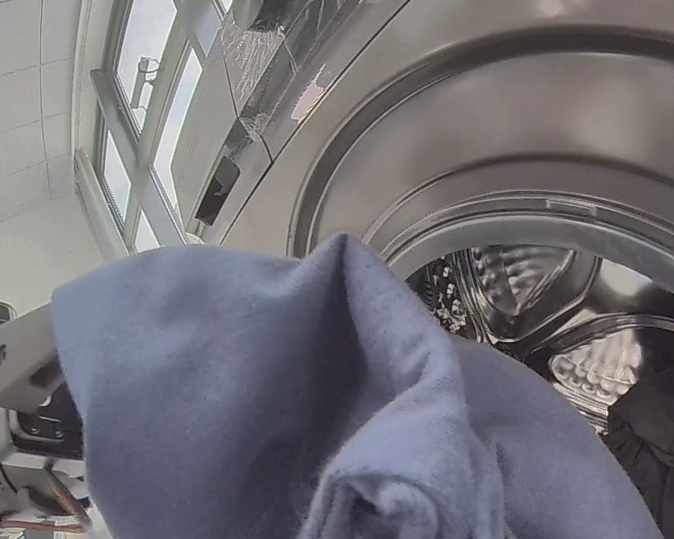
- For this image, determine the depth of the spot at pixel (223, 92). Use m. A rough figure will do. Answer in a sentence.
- In camera coordinates, the spot at pixel (223, 92) has a depth of 0.29 m.
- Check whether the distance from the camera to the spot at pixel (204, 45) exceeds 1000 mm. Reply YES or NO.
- YES.
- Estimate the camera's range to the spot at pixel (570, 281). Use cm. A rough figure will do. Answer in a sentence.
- The camera sees the spot at pixel (570, 281) at a depth of 42 cm.
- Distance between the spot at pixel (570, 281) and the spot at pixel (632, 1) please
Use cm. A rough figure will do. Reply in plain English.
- Straight-line distance, the spot at pixel (570, 281) to the spot at pixel (632, 1): 40 cm.
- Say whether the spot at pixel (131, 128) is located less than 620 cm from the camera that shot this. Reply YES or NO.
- YES.
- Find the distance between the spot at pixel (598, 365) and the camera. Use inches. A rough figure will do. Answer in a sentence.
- The distance from the camera to the spot at pixel (598, 365) is 17 in.
